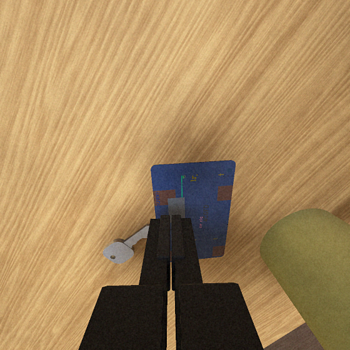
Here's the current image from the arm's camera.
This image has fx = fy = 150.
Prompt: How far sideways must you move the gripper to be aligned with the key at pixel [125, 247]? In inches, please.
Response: left by 1.3

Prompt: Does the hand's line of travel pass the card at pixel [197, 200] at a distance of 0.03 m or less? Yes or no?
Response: yes

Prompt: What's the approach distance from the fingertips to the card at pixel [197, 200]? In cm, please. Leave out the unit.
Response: 2.1

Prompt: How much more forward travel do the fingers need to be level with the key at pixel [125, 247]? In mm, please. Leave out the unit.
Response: 15

